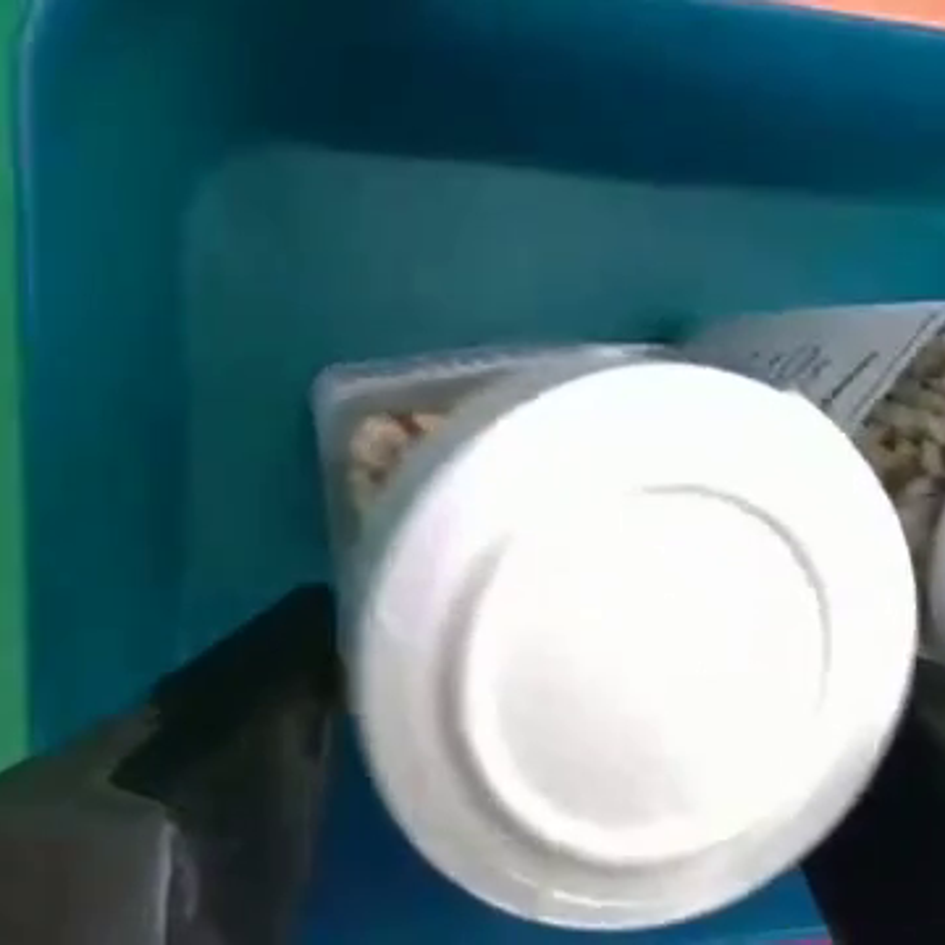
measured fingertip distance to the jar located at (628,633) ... 1.9 inches
